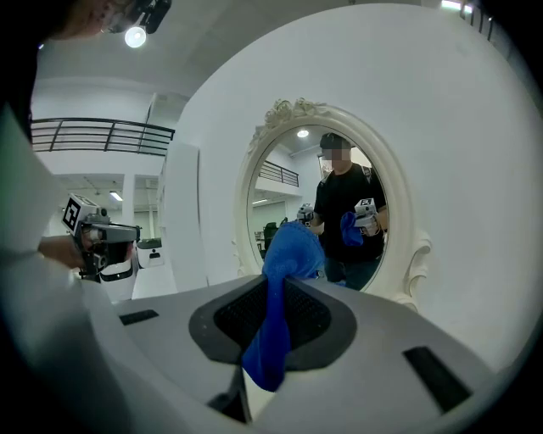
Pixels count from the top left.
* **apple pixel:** no apple visible
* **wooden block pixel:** no wooden block in view
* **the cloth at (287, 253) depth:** 10.8 cm
